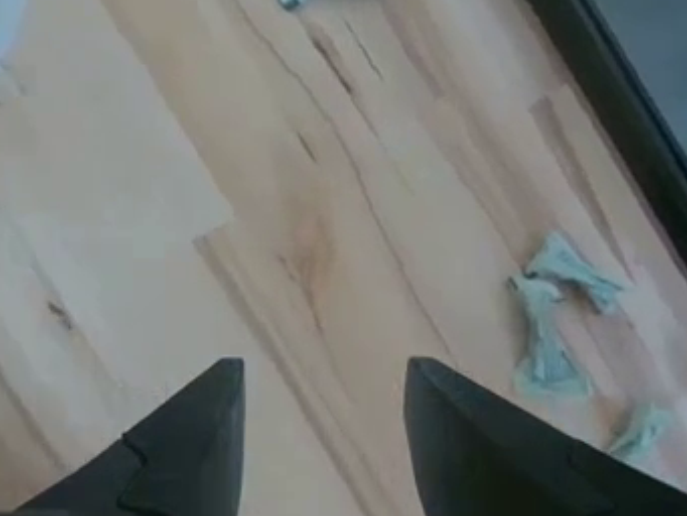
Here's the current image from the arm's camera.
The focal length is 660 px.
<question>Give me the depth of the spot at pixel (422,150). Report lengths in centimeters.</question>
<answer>It's roughly 29.7 cm from the lens.</answer>
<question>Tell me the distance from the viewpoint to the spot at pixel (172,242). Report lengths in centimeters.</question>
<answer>The depth is 22.2 cm.</answer>
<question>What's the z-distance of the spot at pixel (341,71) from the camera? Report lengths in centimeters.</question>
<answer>Close to 28.5 cm.</answer>
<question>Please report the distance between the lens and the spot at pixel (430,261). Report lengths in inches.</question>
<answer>About 11.1 in from the camera.</answer>
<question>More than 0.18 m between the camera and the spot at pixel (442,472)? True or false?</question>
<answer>False.</answer>
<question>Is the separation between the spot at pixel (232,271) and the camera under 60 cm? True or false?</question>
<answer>True.</answer>
